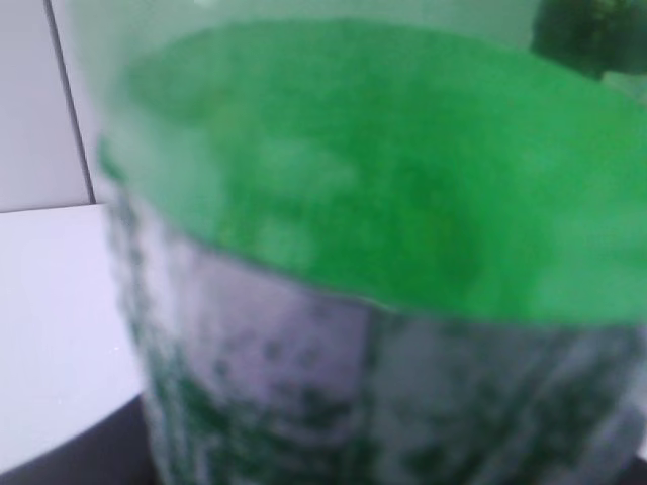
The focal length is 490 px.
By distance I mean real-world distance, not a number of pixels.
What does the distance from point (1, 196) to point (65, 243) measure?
55mm

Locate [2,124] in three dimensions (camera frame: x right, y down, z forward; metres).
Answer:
(-0.171, -0.054, 0.264)

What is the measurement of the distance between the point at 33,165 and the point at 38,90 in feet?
0.144

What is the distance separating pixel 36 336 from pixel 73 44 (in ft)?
0.478

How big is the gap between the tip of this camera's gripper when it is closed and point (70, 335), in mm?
150

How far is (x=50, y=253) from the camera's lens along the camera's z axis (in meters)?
0.260

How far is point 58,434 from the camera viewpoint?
18.0 cm

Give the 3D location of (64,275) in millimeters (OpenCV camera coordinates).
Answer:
(-130, 24, 248)

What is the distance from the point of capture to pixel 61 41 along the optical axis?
9.92 inches

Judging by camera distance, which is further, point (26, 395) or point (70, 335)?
point (70, 335)

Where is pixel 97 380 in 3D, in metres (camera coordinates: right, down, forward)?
(-0.091, 0.061, 0.200)

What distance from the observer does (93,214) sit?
29.0 cm

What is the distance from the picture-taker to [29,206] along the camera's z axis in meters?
0.293

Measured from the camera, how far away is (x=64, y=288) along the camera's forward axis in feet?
0.788

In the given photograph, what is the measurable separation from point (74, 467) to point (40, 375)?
6.39 inches

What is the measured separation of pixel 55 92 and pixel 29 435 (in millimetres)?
172

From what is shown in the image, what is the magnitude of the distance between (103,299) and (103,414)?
2.52 inches

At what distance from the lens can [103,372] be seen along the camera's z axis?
7.98 inches

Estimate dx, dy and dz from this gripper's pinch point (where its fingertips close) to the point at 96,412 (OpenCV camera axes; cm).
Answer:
(-8.9, 3.7, 6.8)

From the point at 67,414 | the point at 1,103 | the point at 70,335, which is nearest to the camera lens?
the point at 67,414

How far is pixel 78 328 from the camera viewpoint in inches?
8.69

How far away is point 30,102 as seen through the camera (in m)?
0.263

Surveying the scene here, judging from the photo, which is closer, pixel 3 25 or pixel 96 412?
pixel 96 412

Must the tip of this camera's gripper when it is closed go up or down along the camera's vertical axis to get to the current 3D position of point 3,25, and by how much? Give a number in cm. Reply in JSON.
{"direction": "up", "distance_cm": 13.0}

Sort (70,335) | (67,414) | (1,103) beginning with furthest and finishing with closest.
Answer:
(1,103), (70,335), (67,414)
